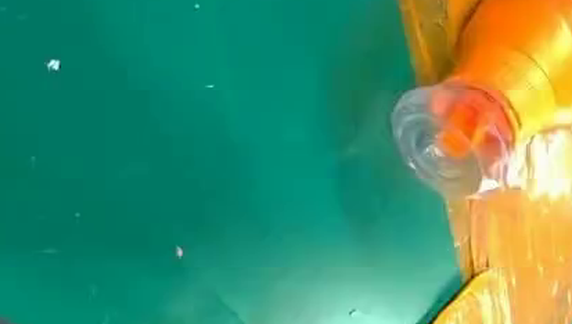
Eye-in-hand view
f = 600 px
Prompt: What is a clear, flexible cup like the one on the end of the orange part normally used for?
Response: A cup like that is normally used to grip and lift objects by suction.

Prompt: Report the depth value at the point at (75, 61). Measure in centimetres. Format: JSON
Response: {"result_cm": 19.5}

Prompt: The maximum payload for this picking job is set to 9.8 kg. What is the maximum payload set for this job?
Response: The maximum payload is set to 9.8 kg.

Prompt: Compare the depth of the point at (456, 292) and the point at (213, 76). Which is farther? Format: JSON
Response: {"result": "point at (456, 292)"}

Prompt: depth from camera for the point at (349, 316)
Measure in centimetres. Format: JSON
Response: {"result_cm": 34.6}

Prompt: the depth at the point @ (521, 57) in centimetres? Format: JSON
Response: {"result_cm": 29.2}

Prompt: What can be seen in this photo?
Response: A green surface with small specks on it, a clear rounded suction-cup-like piece, and shiny orange-yellow parts along the right side.

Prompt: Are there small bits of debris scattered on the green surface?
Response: Yes, a few small bits.

